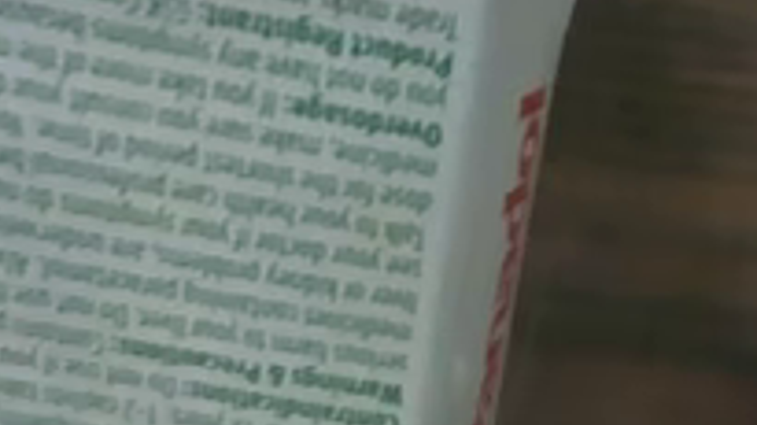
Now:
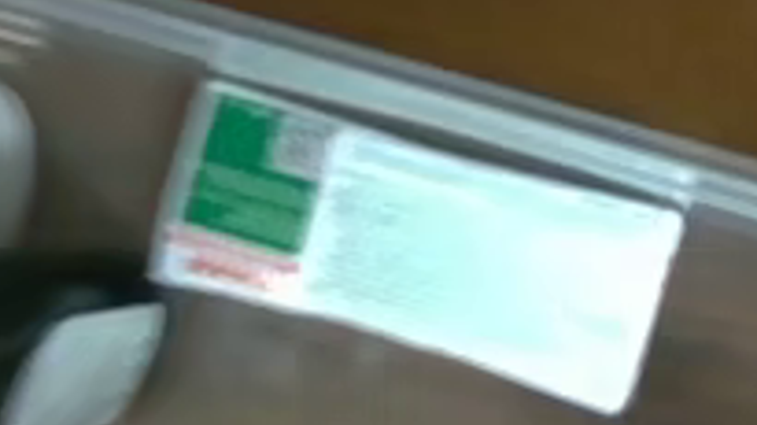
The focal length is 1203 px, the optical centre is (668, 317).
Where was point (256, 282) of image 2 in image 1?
out of view
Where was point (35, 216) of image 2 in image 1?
out of view
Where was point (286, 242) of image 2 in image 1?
out of view
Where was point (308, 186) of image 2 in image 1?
out of view
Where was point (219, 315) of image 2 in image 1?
out of view
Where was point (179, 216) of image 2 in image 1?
out of view
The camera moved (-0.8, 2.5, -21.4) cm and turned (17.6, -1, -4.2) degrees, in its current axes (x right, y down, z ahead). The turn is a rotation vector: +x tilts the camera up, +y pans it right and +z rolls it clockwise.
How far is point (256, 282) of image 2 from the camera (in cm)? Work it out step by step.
Match in image 1: out of view, so can't triangulate
Depth ≈ 29.4 cm
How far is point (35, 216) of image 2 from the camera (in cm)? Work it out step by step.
Match in image 1: out of view, so can't triangulate
Depth ≈ 33.1 cm
